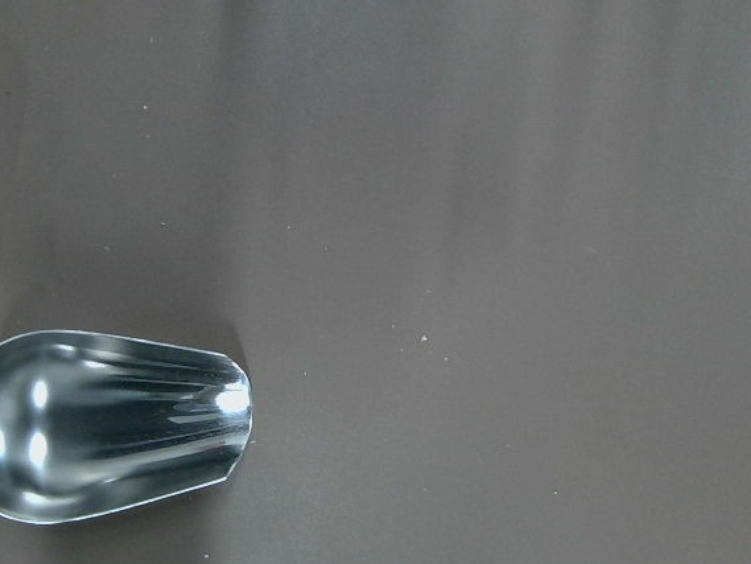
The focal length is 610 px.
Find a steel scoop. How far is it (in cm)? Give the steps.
Position in the image: (69, 425)
Edge pixels: (78, 332), (78, 519)
Size in pixels = 519 - 332 = 187 px
Real size ≈ 9.7 cm
Distance = focal length * real size / size in pixels = 610 * 9.7 / 187 = 31.6 cm
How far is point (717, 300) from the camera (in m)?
0.358
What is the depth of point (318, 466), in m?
0.352
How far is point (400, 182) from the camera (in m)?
0.346
